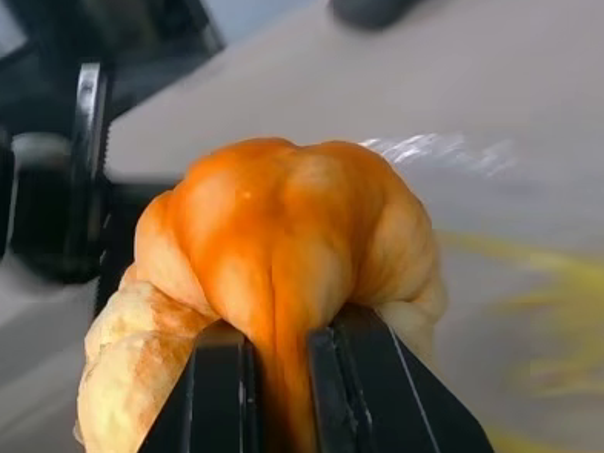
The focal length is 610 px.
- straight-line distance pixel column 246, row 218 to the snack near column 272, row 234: 0.2 inches.
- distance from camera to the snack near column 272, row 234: 3.3 inches.
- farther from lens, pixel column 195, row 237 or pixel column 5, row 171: Pixel column 5, row 171.
